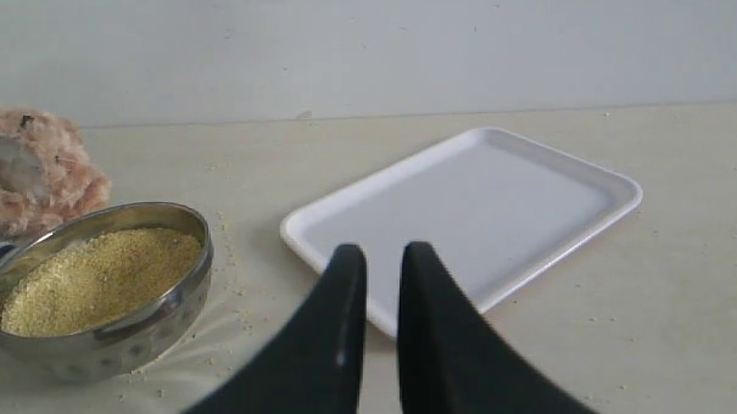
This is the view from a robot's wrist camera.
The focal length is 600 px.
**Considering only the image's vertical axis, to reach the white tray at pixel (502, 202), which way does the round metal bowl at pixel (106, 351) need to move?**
Up

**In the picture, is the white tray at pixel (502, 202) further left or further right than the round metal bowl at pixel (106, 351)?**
Right

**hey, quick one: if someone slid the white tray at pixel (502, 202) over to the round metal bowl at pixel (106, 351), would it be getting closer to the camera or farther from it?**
Closer

